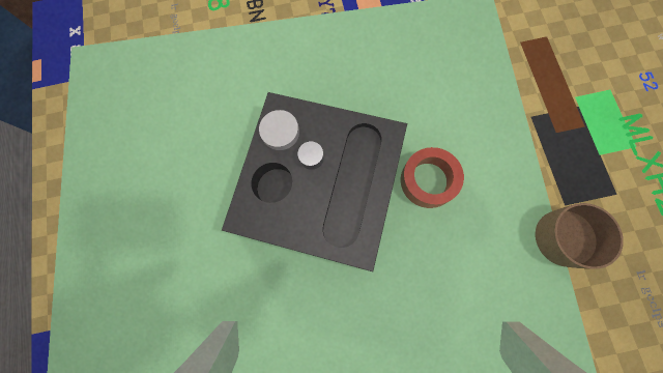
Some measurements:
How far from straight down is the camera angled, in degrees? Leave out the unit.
13
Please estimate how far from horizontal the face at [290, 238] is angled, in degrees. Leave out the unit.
0
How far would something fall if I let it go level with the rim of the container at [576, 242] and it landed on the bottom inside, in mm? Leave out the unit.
24
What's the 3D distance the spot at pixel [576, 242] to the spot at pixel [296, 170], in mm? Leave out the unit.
235
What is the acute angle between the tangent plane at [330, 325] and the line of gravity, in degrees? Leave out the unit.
90
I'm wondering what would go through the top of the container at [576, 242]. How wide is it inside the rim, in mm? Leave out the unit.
46
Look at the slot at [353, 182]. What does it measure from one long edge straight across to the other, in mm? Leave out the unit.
28
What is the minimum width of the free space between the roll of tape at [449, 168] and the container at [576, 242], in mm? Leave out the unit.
71
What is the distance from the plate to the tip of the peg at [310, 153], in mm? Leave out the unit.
11
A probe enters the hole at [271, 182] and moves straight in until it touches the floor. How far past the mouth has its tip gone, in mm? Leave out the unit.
19
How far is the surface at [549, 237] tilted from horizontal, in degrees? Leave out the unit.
89
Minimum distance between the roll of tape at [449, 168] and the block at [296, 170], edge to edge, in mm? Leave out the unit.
8
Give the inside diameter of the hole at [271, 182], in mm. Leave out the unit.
32
